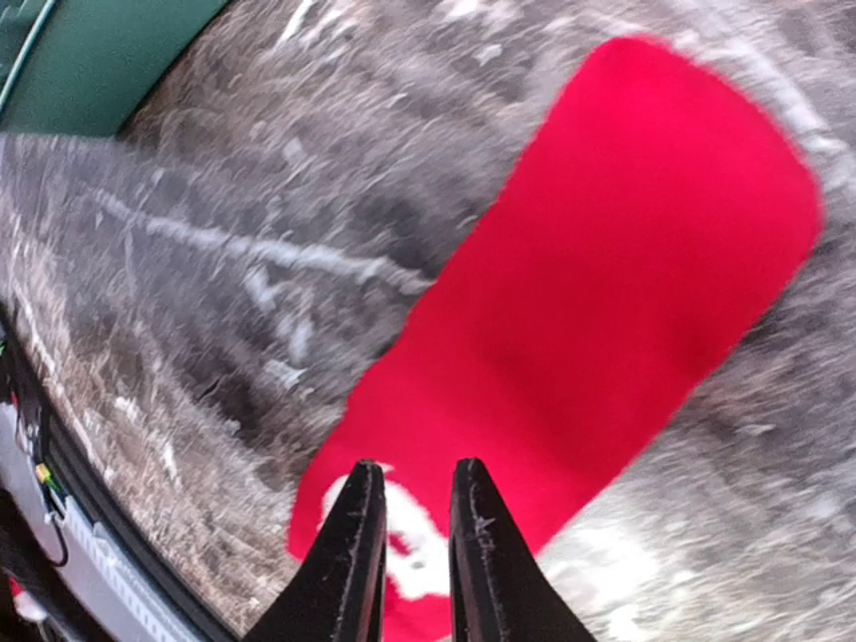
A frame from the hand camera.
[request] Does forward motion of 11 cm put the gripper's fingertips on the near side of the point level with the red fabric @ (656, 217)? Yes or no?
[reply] No.
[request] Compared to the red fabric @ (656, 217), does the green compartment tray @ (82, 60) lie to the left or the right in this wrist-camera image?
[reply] left
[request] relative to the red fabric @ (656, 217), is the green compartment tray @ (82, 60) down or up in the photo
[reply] up
